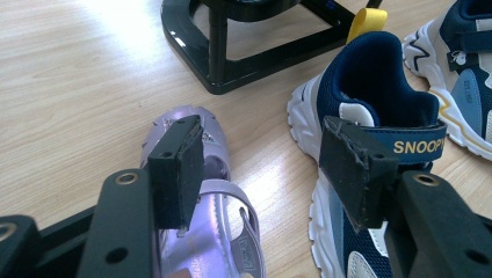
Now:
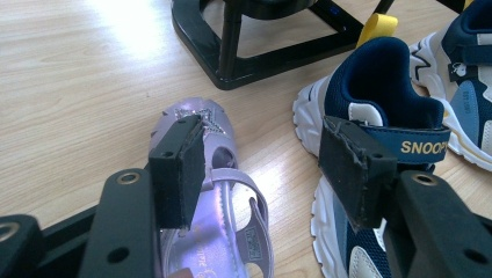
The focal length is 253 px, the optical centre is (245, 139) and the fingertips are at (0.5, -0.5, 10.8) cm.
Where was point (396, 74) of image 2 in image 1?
[387, 70]
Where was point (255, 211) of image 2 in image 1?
[245, 222]
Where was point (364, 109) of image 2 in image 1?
[355, 109]
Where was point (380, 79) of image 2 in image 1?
[372, 75]
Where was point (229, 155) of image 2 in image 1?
[221, 163]
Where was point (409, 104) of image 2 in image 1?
[401, 101]
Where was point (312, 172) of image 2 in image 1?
[309, 173]
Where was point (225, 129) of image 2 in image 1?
[215, 136]
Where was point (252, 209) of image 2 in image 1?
[242, 219]
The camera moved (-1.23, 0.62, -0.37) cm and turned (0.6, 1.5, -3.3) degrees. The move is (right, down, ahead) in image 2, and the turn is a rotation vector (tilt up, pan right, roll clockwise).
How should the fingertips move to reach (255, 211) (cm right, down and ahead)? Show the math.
In image 1: (245, 222)
Lens distortion: small
With the camera's turn undone = (245, 222) rotated by (-0.6, -1.5, 3.3) degrees = (233, 225)
Parallax in x = 233 - 255 = -22 px
Pixels from centre = 233 - 245 = -12 px
Depth = (focal length × move right - pixels from centre × move ahead) / parallax = (253 × (-1.23) - (-12) × (-0.37)) / (-22) = (-311.19 - 4.44) / (-22) = -315.63 / (-22) = 14.3 cm
Right of the camera = (x - centre x) × depth / focal length = (255 - 245) × 14.3 / 253 = 0.6 cm
Down from the camera = (y - centre y) × depth / focal length = (211 - 139) × 14.3 / 253 = 4.1 cm
Offset = (right, down, depth) - fingertips = (0.6, 4.1, 14.3) - (0.5, -0.5, 10.8) = (0.1, 4.6, 3.5) cm
Between the fingers? no
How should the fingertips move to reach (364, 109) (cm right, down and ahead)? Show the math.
In image 1: (355, 109)
Lens distortion: small, but the point shifts too little to triangulate reliably
Depth ≈ 16.4 cm
Right of the camera = (x - centre x) × depth / focal length = (364 - 245) × 16.4 / 253 = 7.7 cm
Down from the camera = (y - centre y) × depth / focal length = (109 - 139) × 16.4 / 253 = -1.9 cm
Offset = (right, down, depth) - fingertips = (7.7, -1.9, 16.4) - (0.5, -0.5, 10.8) = (7.2, -1.4, 5.6) cm
Between the fingers? no
